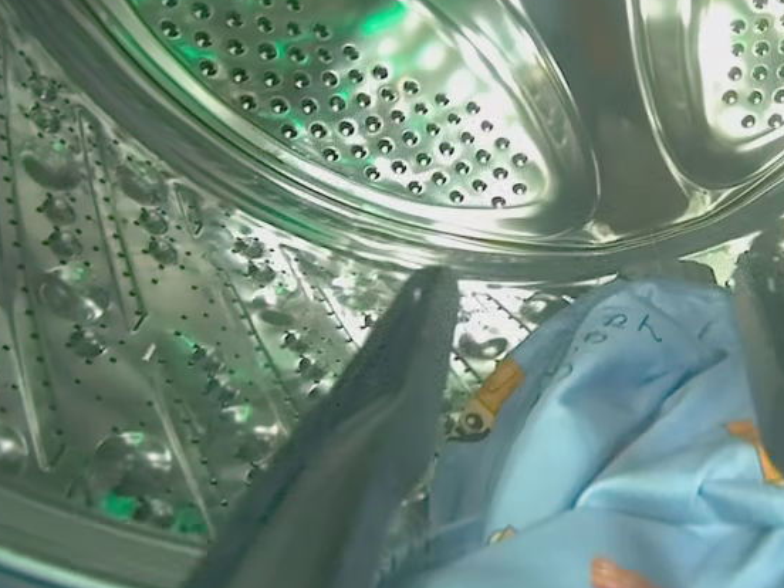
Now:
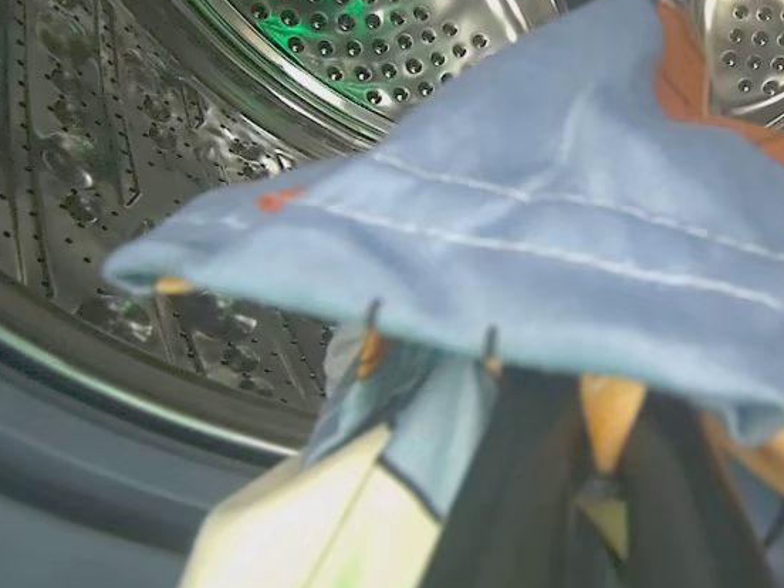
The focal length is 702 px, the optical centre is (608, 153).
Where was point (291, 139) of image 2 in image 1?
[293, 226]
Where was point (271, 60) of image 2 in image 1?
[265, 149]
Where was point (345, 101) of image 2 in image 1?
[344, 180]
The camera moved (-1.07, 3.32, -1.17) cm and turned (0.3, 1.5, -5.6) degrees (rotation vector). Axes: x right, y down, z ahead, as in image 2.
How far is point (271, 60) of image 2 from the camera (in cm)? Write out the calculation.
In image 1: (265, 149)
Lens distortion: small
With the camera's turn undone = (265, 149) rotated by (-0.3, -1.5, 5.6) degrees = (244, 118)
Parallax in y = 118 − 60 = 58 px
Pixels from centre = 118 − 153 = -35 px
Depth = (focal length × move down − pixels from centre × move ahead) ÷ parallax = (702 × 3.32 − (-35) × (-1.17)) ÷ 58 = (2330.64 − 40.95) ÷ 58 = 2289.69 ÷ 58 = 39.5 cm
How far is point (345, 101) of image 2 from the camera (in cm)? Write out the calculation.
In image 1: (344, 180)
Lens distortion: small
With the camera's turn undone = (344, 180) rotated by (-0.3, -1.5, 5.6) degrees = (321, 157)
Parallax in y = 157 − 101 = 56 px
Pixels from centre = 157 − 153 = 4 px
Depth = (focal length × move down − pixels from centre × move ahead) ÷ parallax = (702 × 3.32 − 4 × (-1.17)) ÷ 56 = (2330.64 − (-4.68)) ÷ 56 = 2335.32 ÷ 56 = 41.7 cm
